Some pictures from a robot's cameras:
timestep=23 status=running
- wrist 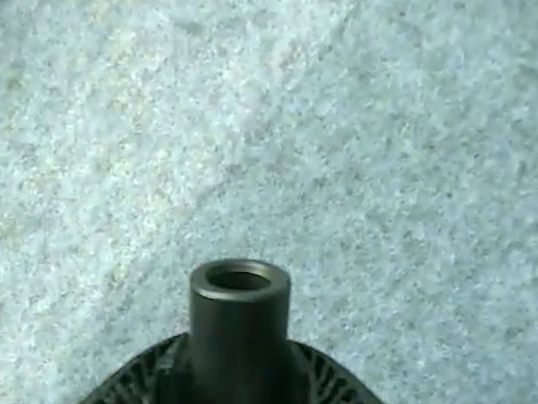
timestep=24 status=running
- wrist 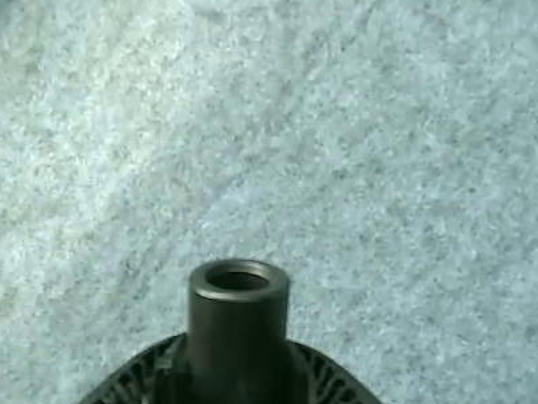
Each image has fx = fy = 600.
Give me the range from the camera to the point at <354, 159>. Around 0.180 m
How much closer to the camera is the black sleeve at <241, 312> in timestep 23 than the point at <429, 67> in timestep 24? 0.076 m
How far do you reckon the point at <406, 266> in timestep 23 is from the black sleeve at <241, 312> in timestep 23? Around 0.076 m
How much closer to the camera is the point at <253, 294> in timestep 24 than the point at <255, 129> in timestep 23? 0.089 m
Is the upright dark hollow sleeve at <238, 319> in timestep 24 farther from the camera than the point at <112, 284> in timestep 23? No
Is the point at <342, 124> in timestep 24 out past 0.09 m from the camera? Yes
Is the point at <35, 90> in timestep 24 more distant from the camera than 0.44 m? No
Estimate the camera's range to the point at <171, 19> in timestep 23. Around 0.218 m
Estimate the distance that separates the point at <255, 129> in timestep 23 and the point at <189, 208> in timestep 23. Around 0.033 m
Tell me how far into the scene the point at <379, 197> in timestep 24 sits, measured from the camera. Around 0.175 m
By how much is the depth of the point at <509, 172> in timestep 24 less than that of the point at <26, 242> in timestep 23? 0.048 m
